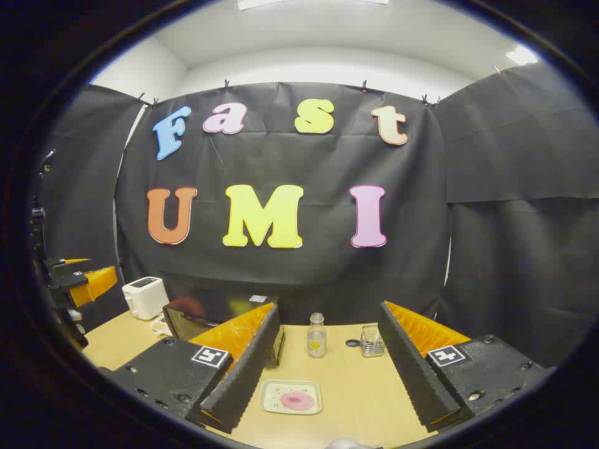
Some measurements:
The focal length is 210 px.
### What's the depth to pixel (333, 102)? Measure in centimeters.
About 85.7 centimeters.

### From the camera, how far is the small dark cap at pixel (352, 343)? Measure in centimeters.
About 57.1 centimeters.

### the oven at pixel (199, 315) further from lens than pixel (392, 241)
no

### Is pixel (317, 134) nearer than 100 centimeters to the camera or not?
yes

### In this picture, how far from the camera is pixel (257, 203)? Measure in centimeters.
85.6 centimeters from the camera.

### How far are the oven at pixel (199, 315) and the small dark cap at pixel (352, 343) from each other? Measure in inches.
Best guess: 20.4 inches.

